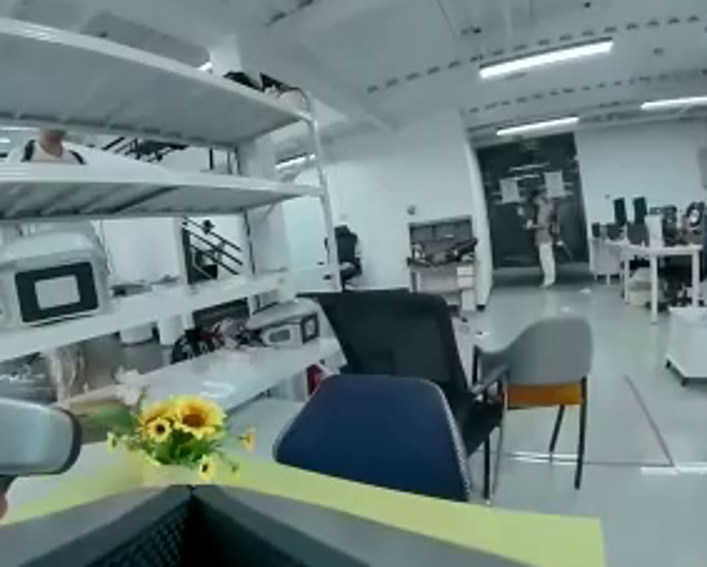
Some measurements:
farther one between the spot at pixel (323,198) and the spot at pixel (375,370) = spot at pixel (323,198)
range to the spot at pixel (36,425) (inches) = 3.4
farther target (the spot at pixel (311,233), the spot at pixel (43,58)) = spot at pixel (311,233)
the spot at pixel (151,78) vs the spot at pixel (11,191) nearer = spot at pixel (11,191)
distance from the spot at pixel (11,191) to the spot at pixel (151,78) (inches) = 26.6
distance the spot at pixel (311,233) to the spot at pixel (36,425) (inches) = 239.9
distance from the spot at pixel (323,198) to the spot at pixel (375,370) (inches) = 42.4
